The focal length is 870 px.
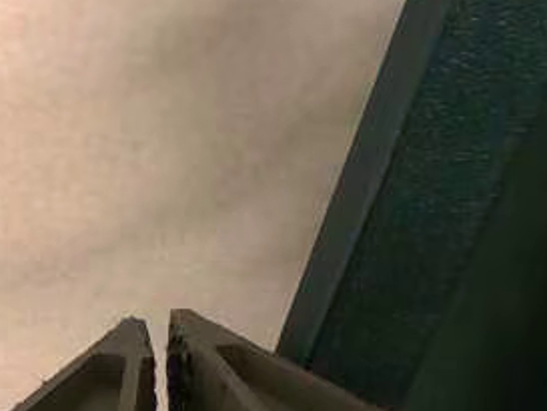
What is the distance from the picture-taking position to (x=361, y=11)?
192 mm

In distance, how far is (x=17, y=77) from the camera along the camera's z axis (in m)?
0.193

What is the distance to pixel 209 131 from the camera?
0.661 ft

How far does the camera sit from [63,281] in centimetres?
21.7

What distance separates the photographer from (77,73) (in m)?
0.194

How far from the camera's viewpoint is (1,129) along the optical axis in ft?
0.650

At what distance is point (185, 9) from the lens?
18.9cm

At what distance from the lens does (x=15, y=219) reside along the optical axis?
0.209m
